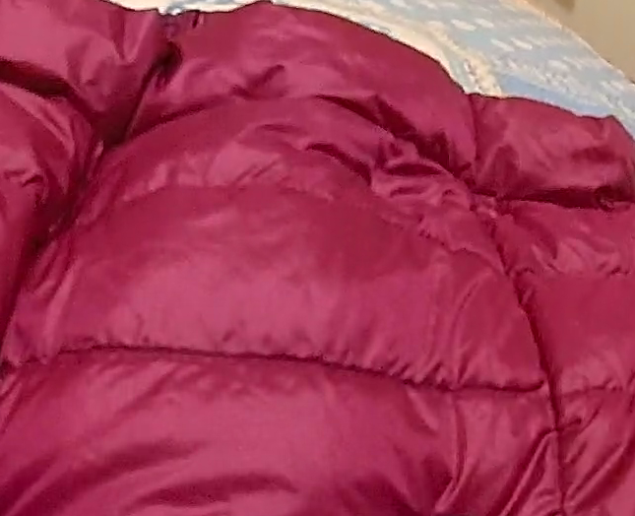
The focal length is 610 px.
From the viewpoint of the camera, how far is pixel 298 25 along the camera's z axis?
7.46 inches

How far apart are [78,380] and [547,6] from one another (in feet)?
6.20

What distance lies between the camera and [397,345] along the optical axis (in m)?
0.12

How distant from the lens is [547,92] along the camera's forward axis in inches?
19.12

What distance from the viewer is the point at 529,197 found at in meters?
0.19

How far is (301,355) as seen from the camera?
113 mm

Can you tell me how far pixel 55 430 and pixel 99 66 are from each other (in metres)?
0.11

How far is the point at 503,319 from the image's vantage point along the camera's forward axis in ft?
0.46

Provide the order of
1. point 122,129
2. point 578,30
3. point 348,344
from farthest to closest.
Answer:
1. point 578,30
2. point 122,129
3. point 348,344

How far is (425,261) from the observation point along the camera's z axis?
14.0 centimetres

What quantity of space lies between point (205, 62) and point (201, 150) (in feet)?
0.14

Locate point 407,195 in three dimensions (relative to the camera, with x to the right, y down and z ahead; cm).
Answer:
(2.4, -1.7, 16.5)

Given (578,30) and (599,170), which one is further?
(578,30)

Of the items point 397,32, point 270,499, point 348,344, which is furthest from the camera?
point 397,32

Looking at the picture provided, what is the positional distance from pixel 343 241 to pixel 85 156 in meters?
0.07

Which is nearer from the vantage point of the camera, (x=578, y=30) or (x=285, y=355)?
(x=285, y=355)

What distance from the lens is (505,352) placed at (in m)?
0.13

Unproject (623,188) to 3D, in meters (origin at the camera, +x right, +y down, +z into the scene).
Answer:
(0.111, -0.029, 0.201)

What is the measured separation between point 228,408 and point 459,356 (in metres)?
0.05

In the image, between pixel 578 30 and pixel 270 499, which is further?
pixel 578 30

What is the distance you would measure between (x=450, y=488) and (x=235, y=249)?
0.06 metres

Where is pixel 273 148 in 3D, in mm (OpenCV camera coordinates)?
(-10, -27, 150)

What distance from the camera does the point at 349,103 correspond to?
0.18 m
